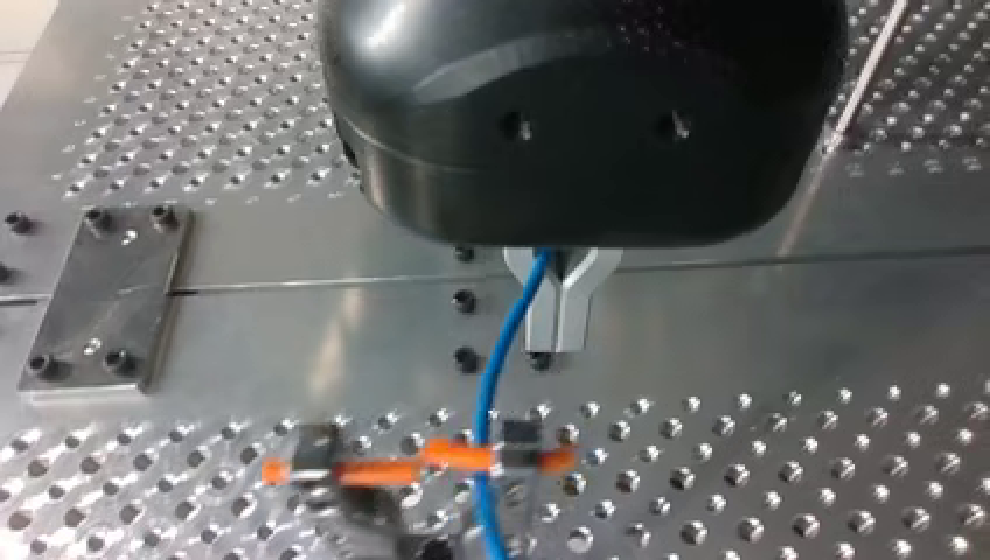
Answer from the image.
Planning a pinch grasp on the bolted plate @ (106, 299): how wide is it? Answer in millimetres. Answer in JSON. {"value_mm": 54}
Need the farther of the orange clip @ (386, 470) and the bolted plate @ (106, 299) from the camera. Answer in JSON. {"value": "bolted plate"}
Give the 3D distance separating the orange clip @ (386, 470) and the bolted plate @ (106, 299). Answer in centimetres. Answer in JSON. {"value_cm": 26.6}
